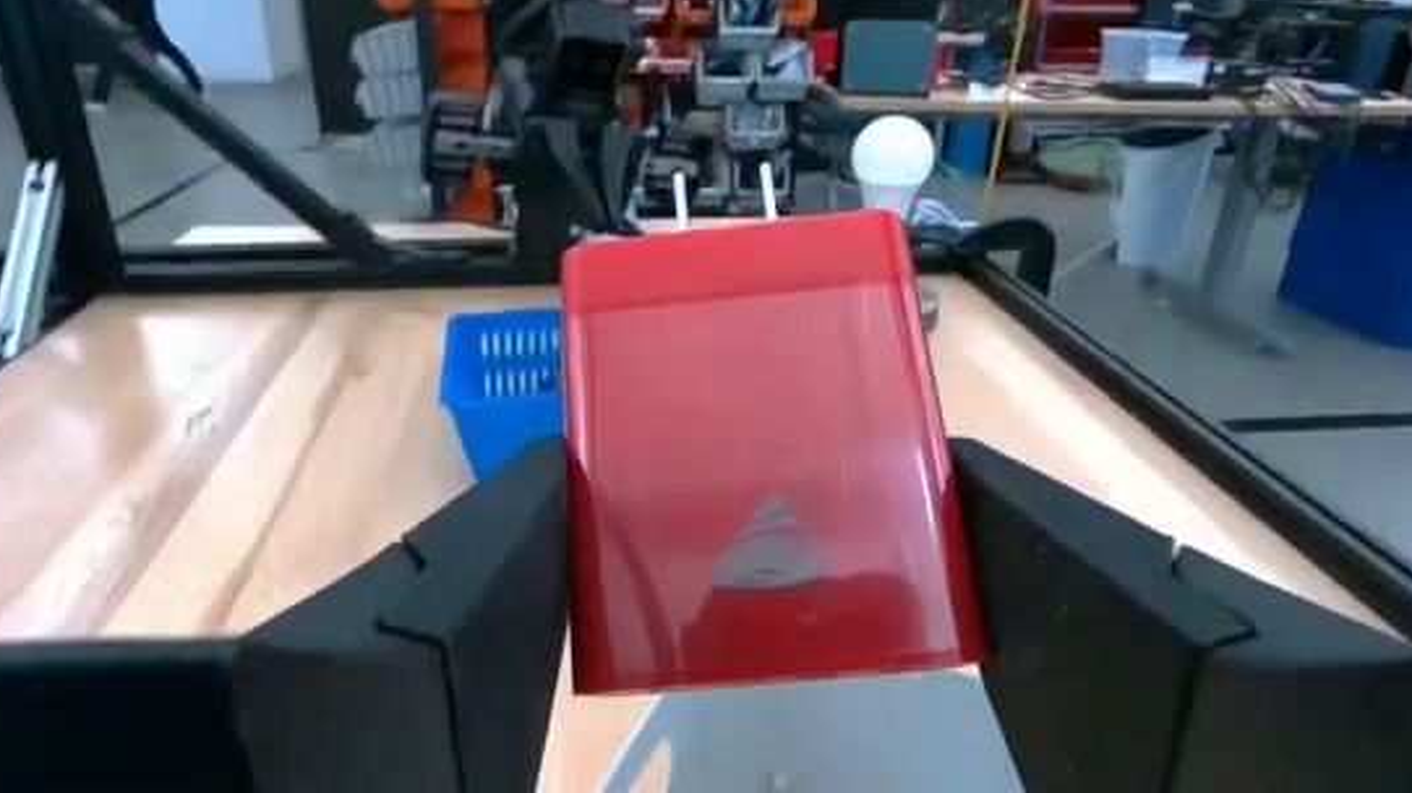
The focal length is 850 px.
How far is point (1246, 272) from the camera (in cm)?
312.5
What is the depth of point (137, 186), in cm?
326.7
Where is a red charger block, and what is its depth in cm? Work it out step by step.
Position in the image: (771, 569)
Endpoints: (742, 227), (779, 679)
Apparent size = √((779 - 742)² + (679 - 227)²) = 454 px
Real size ≈ 5.5 cm
Distance from the camera = focal length × real size / apparent size = 850 × 5.5 / 454 = 10.3 cm
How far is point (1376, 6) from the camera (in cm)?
332.9
